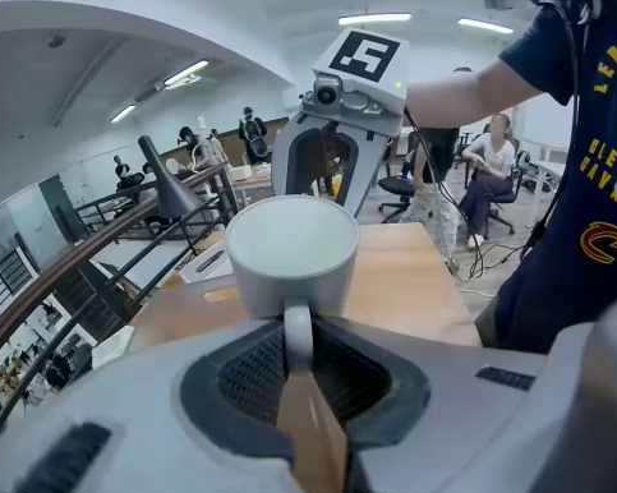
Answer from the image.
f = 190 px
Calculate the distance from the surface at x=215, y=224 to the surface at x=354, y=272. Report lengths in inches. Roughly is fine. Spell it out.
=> fifty-one inches
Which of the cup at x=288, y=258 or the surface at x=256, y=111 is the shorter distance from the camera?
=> the cup at x=288, y=258
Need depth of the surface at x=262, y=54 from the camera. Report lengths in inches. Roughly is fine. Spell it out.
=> seventy-seven inches
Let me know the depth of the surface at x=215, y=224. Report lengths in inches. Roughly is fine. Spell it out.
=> fifty-eight inches
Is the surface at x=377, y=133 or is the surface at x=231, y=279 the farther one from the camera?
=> the surface at x=231, y=279
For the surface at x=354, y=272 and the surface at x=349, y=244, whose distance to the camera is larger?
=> the surface at x=354, y=272
